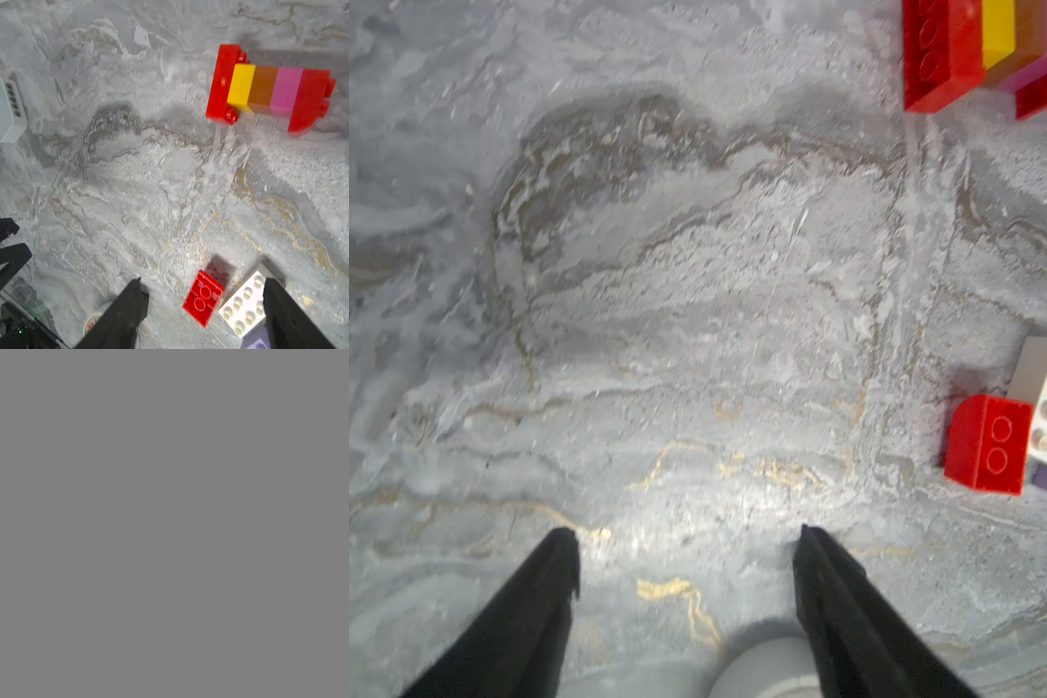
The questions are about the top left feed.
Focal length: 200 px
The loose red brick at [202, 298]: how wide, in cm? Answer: 3.2 centimetres
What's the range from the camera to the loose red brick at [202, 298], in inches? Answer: 8.6 inches
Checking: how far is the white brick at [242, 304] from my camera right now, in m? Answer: 0.201 metres
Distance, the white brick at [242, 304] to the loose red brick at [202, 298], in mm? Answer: 44 millimetres
